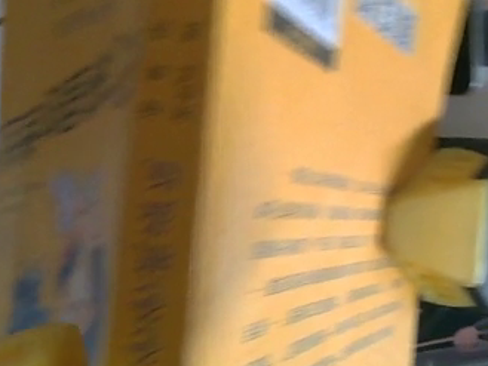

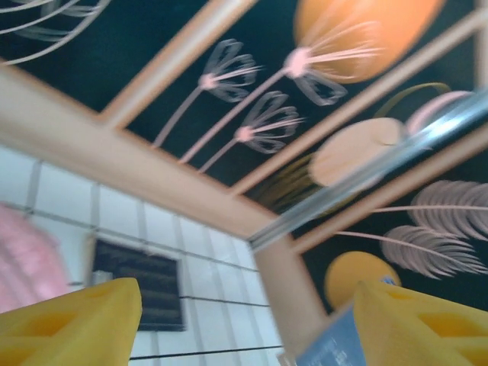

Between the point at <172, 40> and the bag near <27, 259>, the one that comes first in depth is the bag near <27, 259>.
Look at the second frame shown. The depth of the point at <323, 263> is 84.5 centimetres.
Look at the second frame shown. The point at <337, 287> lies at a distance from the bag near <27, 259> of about 71.8 centimetres.
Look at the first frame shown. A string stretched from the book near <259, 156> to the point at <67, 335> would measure 4.4 centimetres.
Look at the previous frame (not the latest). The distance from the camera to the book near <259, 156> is 10.8 centimetres.
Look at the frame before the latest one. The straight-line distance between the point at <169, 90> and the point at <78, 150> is 4.3 centimetres.
